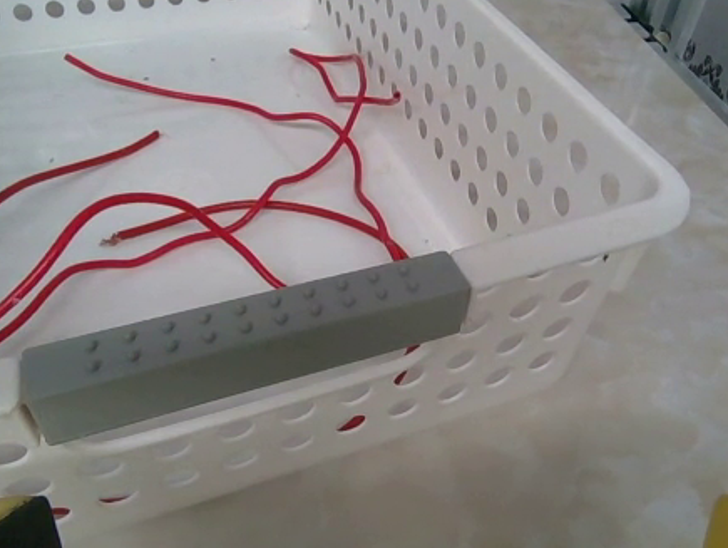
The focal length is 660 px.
Which one is closer to the lens, point 725,222 or point 333,533, in this image? Answer in a sentence.

That's point 333,533.

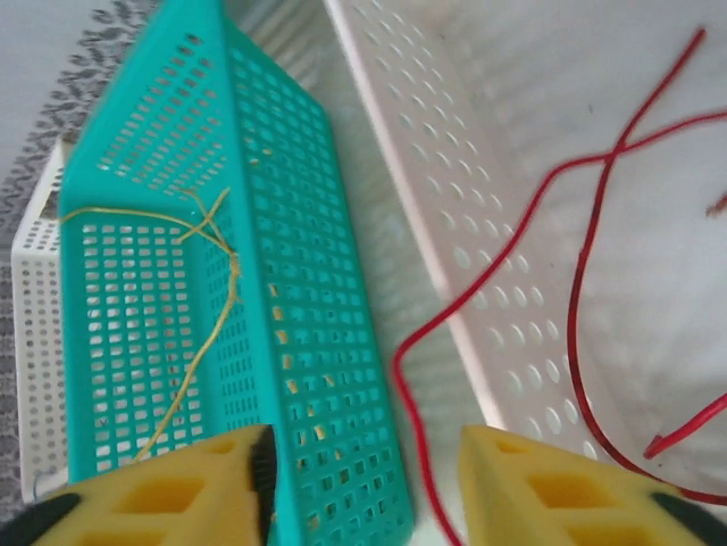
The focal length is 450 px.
Which one is closer to the lens, point 233,355 or point 291,197, in this image? Answer in a sentence.

That's point 291,197.

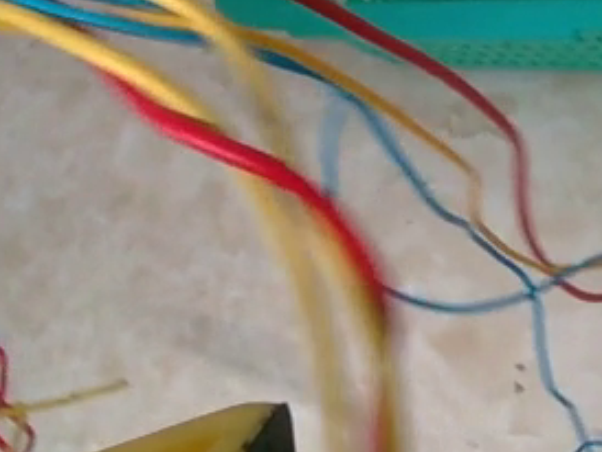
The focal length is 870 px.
Which one is closer to the lens, point 128,396 or point 49,137, in this image? Answer in a sentence.

That's point 128,396.

